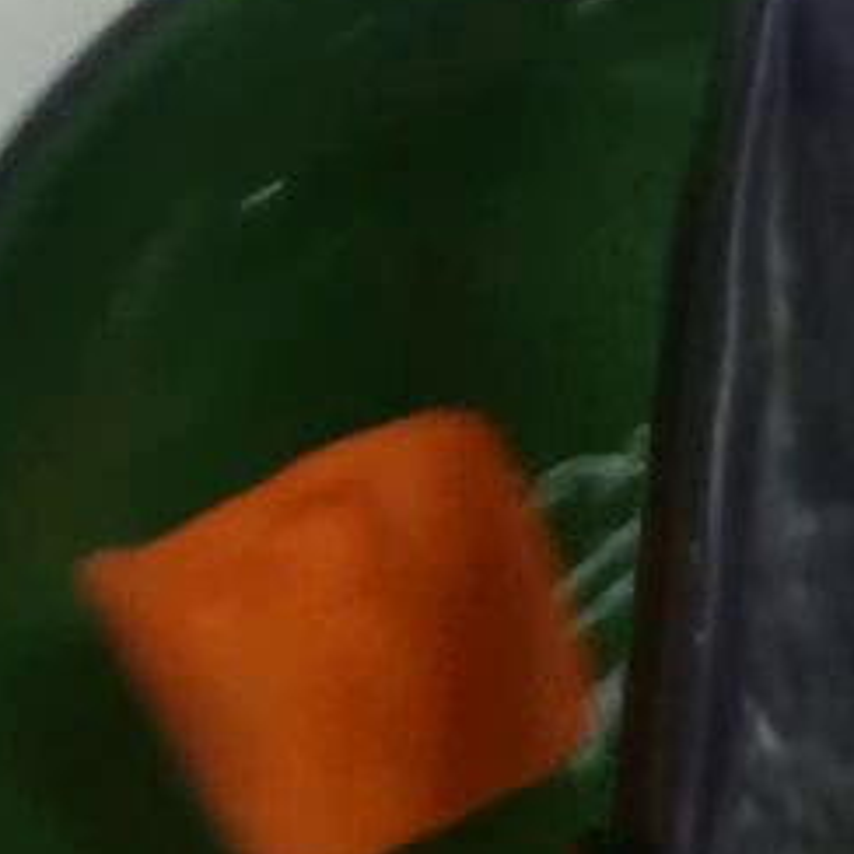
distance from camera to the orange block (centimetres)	24.7
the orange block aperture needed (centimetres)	5.1
